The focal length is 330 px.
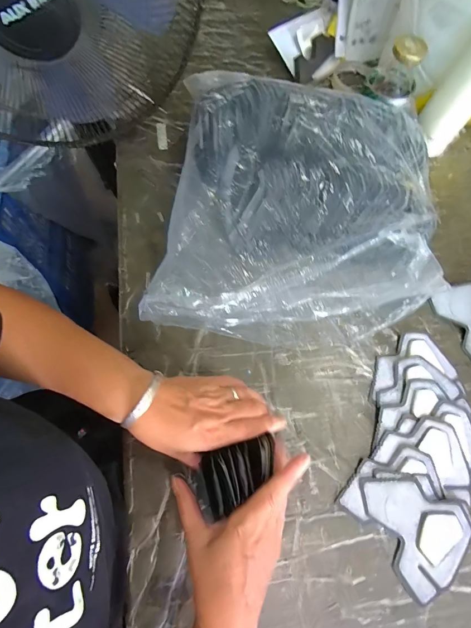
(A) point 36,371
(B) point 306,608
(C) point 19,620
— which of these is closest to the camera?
(C) point 19,620

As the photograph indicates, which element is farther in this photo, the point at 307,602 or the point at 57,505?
the point at 307,602

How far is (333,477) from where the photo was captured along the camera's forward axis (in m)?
0.38

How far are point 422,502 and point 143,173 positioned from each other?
59.1 cm

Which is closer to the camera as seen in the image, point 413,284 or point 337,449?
point 337,449

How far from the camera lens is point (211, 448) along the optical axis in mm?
302

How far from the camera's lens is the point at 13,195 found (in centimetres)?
73.4

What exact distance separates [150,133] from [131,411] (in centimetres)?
47.6

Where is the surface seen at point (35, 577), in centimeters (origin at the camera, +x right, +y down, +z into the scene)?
(-12.3, 16.3, 19.2)

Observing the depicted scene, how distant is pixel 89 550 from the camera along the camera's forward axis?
0.760ft

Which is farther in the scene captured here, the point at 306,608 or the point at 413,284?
the point at 413,284

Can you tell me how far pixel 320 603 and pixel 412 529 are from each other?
12.9cm

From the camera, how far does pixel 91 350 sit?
31.3 cm

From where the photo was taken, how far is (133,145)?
0.55 meters

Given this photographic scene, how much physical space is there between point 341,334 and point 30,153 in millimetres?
692

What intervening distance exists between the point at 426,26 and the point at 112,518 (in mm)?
767

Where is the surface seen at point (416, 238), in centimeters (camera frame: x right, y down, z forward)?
(24.2, -9.9, 44.5)

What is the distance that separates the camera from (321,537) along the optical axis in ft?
1.18

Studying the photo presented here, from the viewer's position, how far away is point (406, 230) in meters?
0.44

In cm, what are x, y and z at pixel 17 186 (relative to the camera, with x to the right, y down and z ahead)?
(-46.1, -26.7, 68.8)

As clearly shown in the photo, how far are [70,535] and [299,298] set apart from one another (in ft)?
1.15

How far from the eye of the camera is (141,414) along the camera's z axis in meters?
0.29

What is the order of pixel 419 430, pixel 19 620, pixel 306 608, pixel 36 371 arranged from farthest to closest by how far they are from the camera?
1. pixel 419 430
2. pixel 306 608
3. pixel 36 371
4. pixel 19 620
